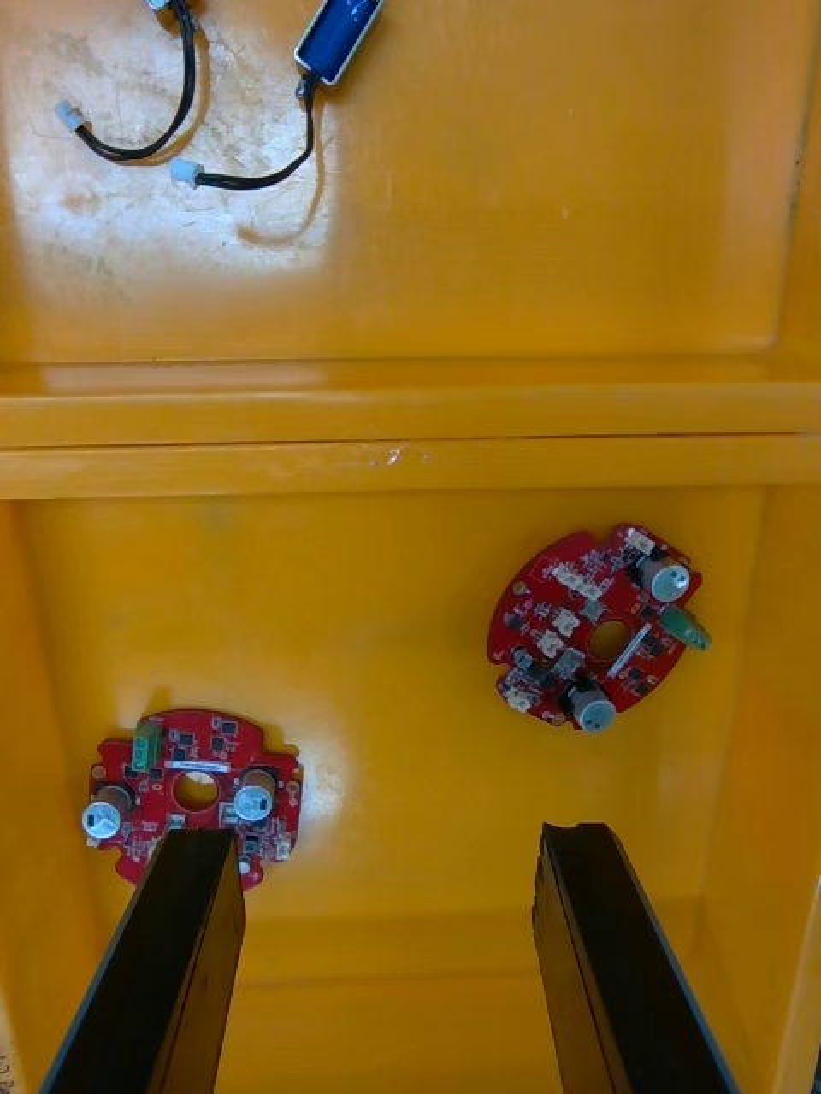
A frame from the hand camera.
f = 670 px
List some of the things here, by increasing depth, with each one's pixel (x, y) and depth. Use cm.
yellow plastic bin: [283, 458]; 19.5 cm
blue solenoid: [339, 28]; 20.7 cm
red circuit board: [543, 623]; 26.9 cm
red circuit board: [223, 746]; 29.1 cm

